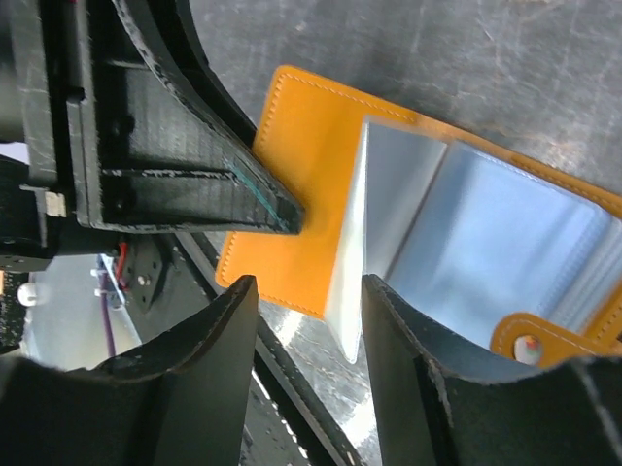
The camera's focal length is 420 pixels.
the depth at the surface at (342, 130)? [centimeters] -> The surface at (342, 130) sits about 16.7 cm away.
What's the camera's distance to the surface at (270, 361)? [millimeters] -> Roughly 271 mm.
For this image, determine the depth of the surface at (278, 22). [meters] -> Estimated at 0.251 m.
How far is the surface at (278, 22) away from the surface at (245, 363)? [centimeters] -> It's about 21.3 cm.
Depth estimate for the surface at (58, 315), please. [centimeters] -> About 61.3 cm.
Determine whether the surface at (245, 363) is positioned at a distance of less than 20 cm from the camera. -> yes
